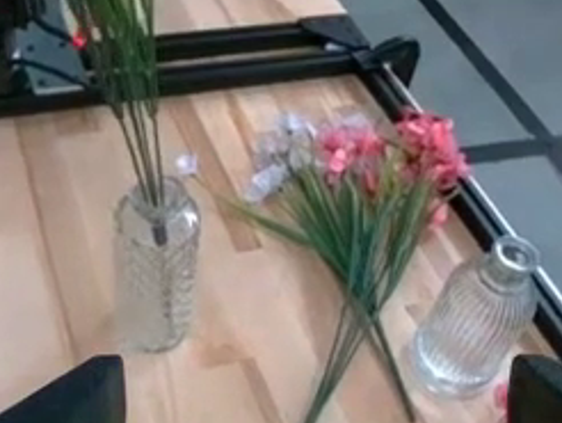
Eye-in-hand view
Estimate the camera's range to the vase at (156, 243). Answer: Around 457 millimetres.
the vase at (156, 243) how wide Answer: Around 52 millimetres.
